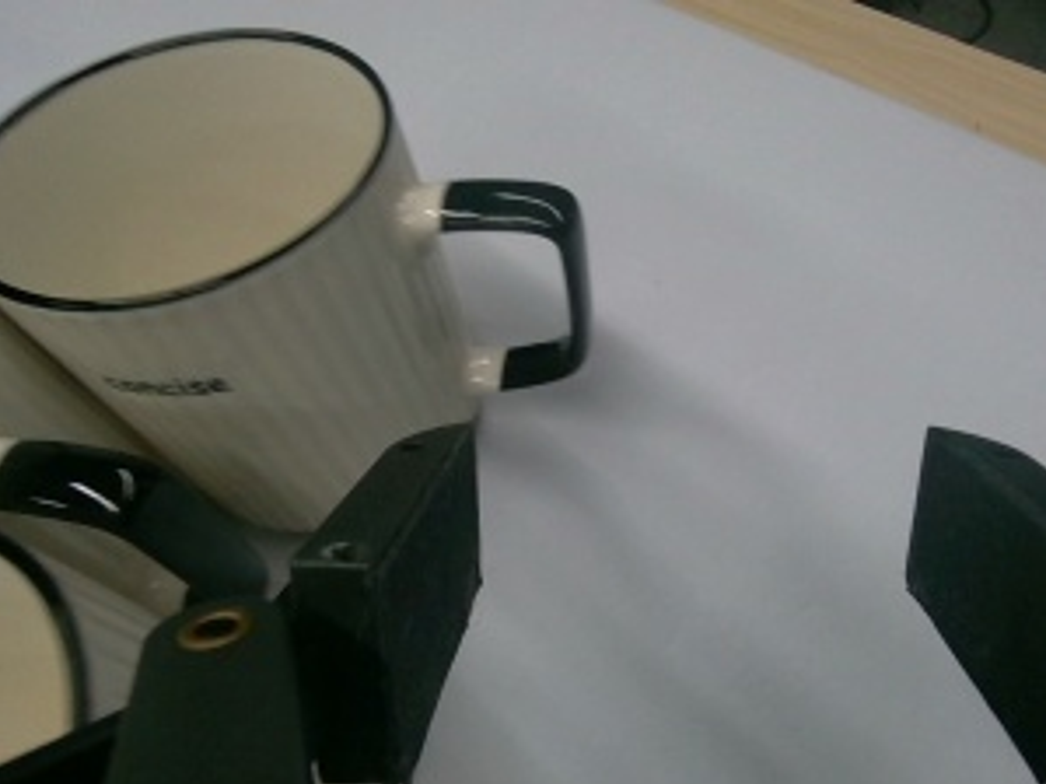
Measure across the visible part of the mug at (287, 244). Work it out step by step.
Actual size ≈ 8.4 cm
Edges: (127, 422), (397, 124)
Size in pixels = √((397 - 127)² + (422 - 124)²) = 402 px
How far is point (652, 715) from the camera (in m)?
0.179
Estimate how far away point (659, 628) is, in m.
0.191
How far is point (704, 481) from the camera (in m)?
0.213
